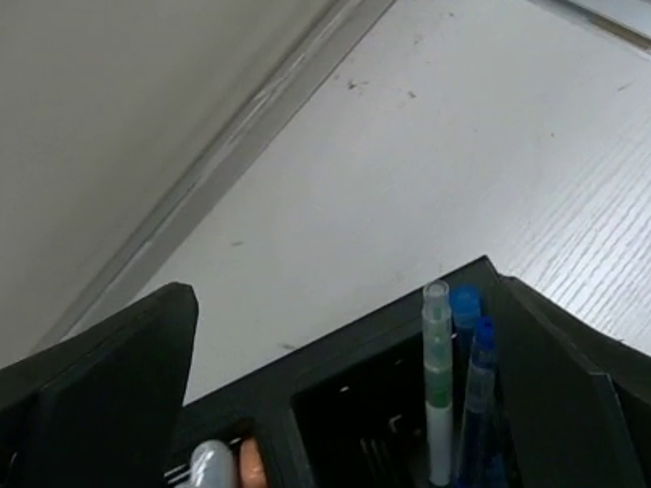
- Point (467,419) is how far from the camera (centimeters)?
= 22.0
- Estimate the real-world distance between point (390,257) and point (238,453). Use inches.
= 6.7
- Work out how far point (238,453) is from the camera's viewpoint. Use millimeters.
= 233
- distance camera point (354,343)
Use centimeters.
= 22.6
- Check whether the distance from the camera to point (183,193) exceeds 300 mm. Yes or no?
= Yes
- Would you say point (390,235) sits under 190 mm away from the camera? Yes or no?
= No
